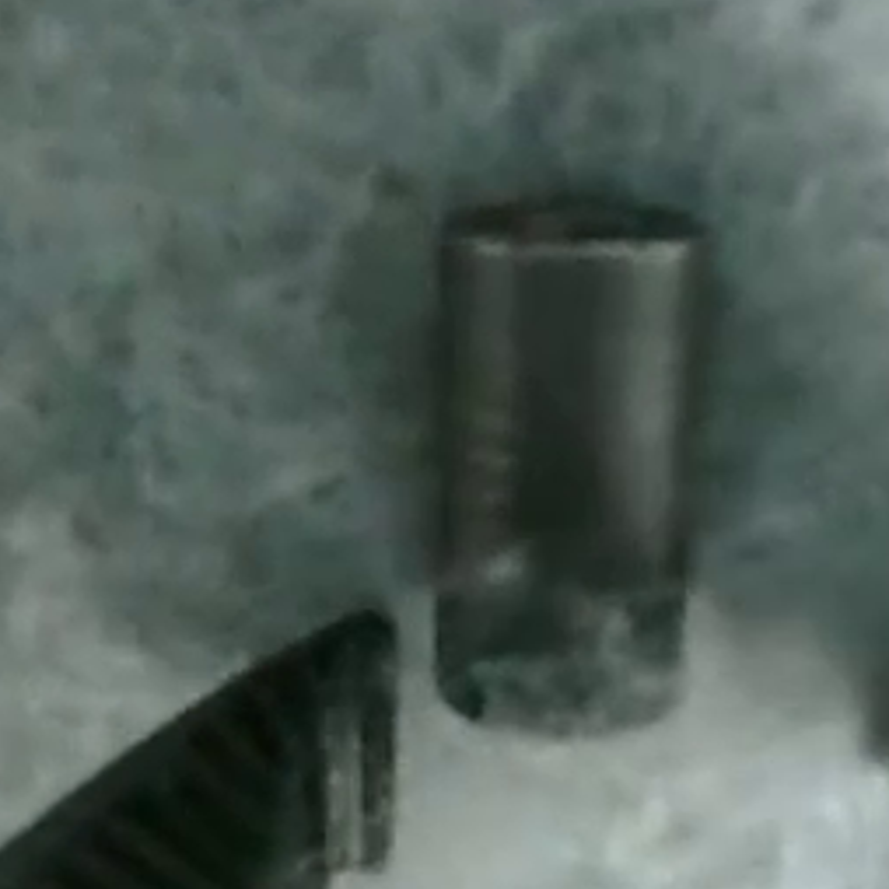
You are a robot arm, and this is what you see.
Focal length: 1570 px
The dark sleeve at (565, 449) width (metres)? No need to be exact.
around 0.02 m

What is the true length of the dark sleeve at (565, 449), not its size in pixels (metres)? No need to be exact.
around 0.04 m

